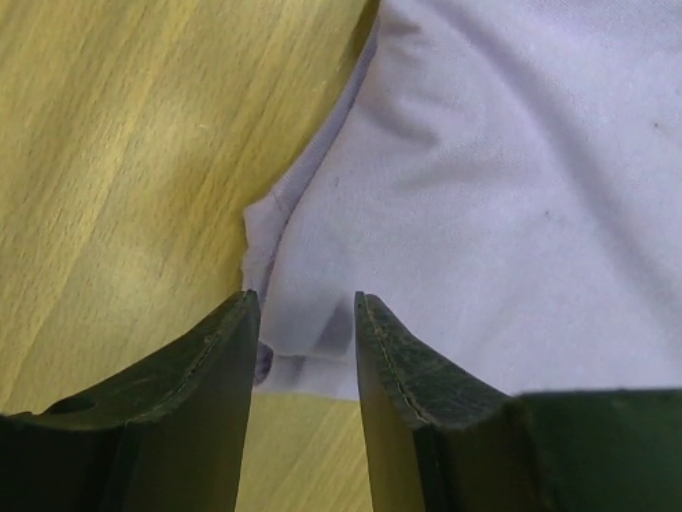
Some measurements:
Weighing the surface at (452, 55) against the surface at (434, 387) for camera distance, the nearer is the surface at (434, 387).
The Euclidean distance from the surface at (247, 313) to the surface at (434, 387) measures 68 millimeters.
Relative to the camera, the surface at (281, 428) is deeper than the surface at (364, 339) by 83 millimeters.
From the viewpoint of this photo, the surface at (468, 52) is 149 millimeters away.
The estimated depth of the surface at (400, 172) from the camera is 156 millimeters.
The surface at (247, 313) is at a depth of 137 millimeters.
